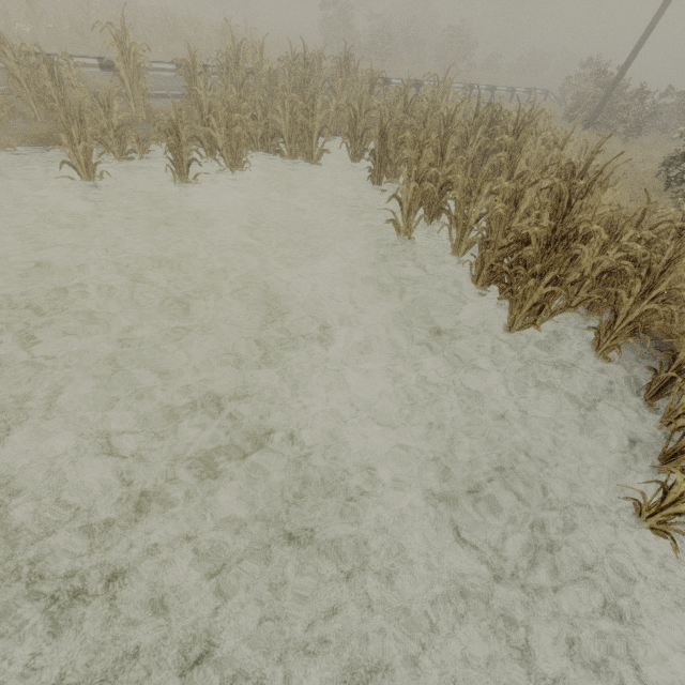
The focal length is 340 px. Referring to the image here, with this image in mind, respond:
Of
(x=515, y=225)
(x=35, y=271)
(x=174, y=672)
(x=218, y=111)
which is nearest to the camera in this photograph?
(x=174, y=672)

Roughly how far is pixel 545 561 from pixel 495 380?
1953mm

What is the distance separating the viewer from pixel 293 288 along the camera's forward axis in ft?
18.0

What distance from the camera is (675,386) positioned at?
11.5 feet

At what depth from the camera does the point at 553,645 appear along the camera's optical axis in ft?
8.09

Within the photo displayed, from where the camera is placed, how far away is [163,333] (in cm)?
455

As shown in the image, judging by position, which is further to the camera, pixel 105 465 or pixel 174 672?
pixel 105 465

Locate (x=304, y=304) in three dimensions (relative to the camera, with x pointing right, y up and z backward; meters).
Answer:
(-0.58, 0.58, -5.20)

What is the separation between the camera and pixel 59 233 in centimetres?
595

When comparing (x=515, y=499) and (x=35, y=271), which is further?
(x=35, y=271)

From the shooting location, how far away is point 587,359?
15.0ft

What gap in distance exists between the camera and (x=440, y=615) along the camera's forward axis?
257 centimetres

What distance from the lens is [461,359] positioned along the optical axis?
4477 millimetres

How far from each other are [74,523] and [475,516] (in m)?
3.44

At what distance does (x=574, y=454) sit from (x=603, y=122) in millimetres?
18344

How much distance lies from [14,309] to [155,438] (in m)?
2.99

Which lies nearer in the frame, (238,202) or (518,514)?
(518,514)

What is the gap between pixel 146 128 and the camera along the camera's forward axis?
8406 millimetres

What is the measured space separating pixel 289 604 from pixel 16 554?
84.8 inches

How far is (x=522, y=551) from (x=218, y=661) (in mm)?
2471

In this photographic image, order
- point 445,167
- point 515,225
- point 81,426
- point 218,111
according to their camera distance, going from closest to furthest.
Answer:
point 81,426 < point 515,225 < point 445,167 < point 218,111

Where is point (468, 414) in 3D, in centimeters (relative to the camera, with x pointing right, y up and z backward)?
(142, -82, -388)

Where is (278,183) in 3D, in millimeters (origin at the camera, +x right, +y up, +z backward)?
(-1605, 4006, -8633)
